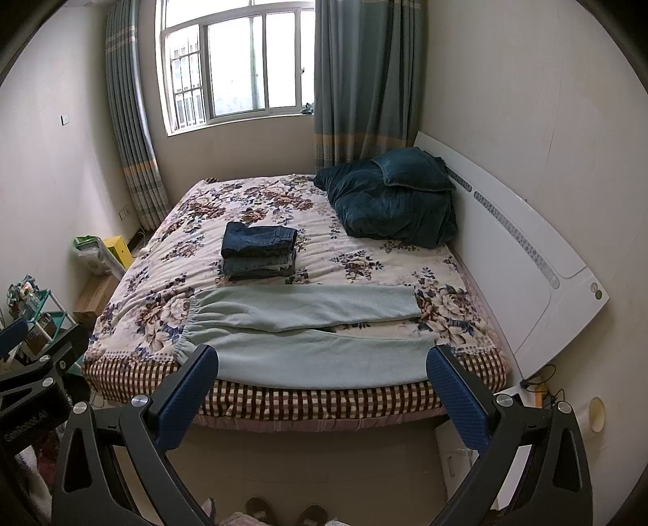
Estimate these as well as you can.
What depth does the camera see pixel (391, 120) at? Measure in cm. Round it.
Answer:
173 centimetres
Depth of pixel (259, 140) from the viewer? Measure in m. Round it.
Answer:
1.90 metres
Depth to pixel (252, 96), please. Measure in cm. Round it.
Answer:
174 centimetres
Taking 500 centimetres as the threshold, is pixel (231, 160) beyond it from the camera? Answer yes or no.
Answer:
no
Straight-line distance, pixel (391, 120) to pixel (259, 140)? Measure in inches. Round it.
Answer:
45 inches
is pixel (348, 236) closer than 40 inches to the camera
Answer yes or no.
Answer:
no
